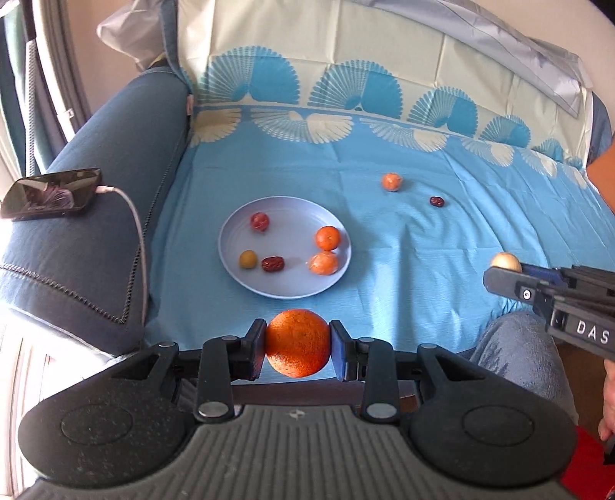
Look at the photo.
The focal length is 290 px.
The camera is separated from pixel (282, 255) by 422 millimetres.
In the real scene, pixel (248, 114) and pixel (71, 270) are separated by 583 millimetres, point to point.
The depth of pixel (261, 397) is 316 millimetres.
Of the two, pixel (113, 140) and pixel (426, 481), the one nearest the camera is pixel (426, 481).
